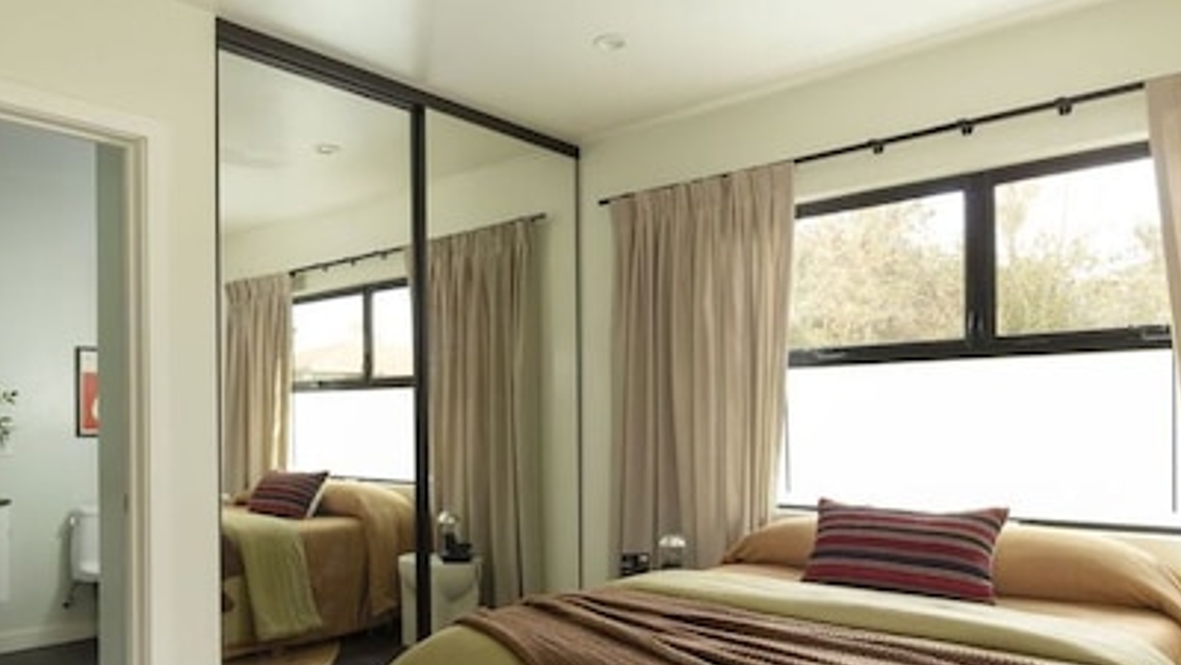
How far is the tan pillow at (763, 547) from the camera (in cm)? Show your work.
Endpoints: (727, 553), (808, 560)
Actual size: about 30.4 cm
Size in the image = sqrt((808 - 727)^2 + (560 - 553)^2) = 81 px
Focal length: about 870 px
Distance from the camera = focal length * actual size / size in the image = 870 * 30.4 / 81 = 326.5 cm
